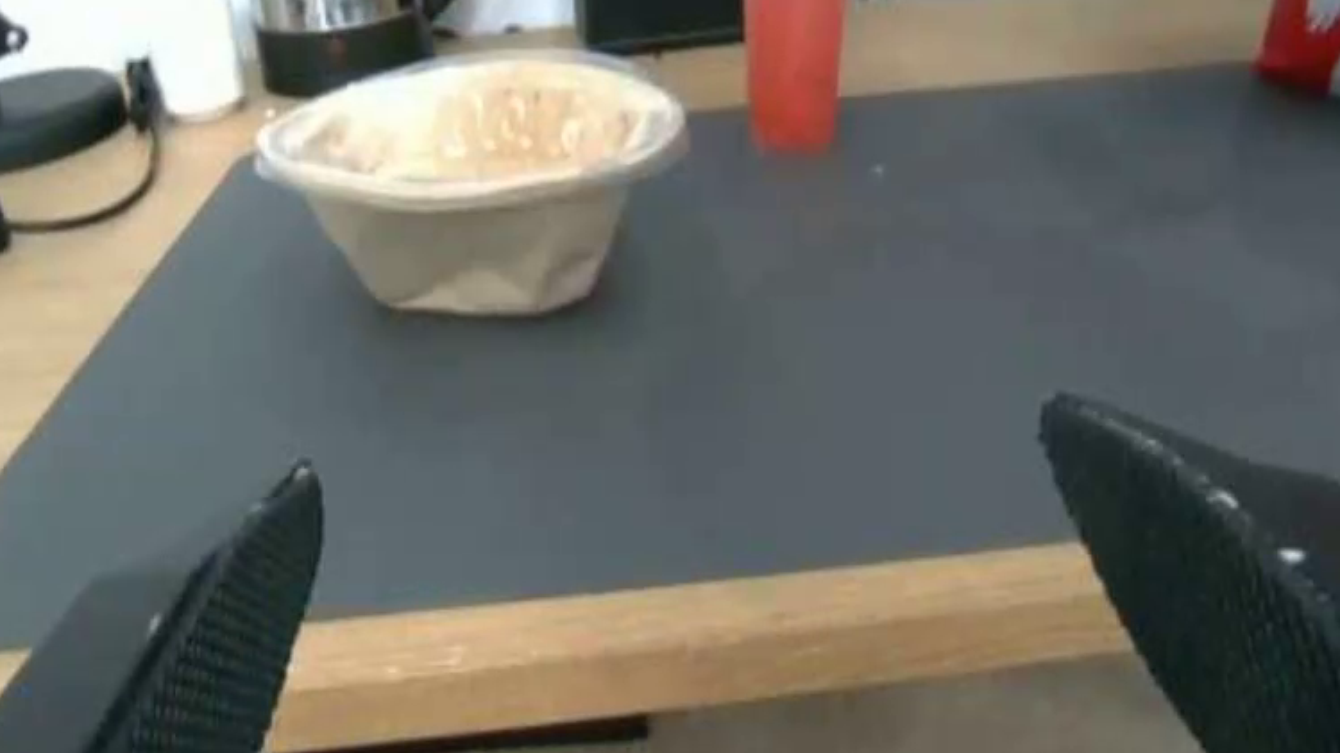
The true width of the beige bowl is 6.1 inches.
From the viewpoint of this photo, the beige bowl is 19.0 inches away.
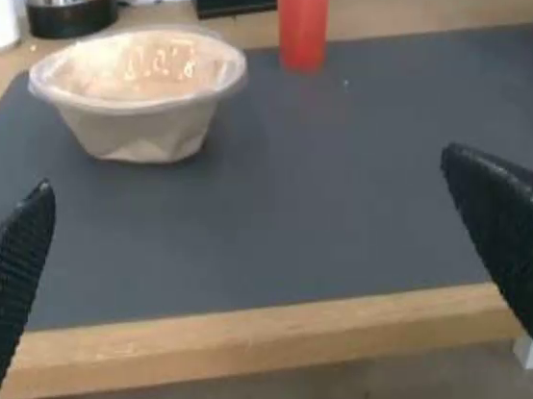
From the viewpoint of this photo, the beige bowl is 15.1 inches away.
